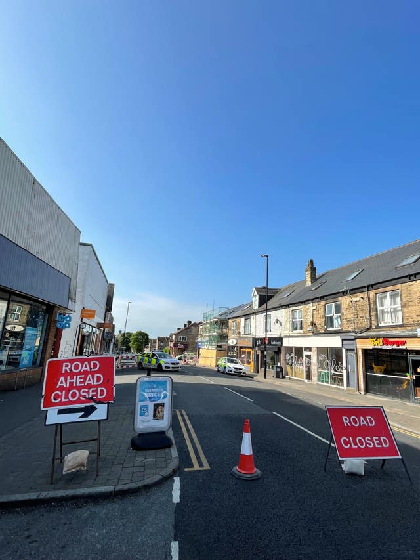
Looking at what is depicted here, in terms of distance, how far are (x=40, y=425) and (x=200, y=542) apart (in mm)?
5920

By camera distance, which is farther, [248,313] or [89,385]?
[248,313]

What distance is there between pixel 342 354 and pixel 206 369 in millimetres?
18403

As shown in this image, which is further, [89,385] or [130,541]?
[89,385]

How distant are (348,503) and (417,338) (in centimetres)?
1304

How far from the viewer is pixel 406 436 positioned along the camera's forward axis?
28.0 ft

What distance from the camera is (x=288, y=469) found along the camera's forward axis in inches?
211

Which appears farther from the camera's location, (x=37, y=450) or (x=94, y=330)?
(x=94, y=330)

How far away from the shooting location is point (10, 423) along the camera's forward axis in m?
7.41

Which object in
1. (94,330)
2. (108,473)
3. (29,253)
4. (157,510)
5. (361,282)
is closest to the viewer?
(157,510)

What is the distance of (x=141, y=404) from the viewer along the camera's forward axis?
258 inches

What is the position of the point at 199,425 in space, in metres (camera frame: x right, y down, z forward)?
(-0.28, 3.97, 8.07)

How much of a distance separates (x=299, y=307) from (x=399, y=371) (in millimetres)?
10244

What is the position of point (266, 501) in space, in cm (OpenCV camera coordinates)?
(81, 315, 420)

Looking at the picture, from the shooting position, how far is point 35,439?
6.37 m

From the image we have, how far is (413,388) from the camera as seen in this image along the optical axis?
14742mm

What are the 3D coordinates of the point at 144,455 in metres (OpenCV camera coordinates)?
(-1.26, 3.36, 5.66)

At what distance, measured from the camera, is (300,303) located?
2505cm

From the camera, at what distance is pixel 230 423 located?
830 cm

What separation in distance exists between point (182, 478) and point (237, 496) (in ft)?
3.35

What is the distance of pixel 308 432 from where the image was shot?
7844mm

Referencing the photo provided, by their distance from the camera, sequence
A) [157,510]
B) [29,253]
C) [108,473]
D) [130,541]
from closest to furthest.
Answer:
[130,541], [157,510], [108,473], [29,253]

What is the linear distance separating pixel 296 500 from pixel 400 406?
41.7 ft
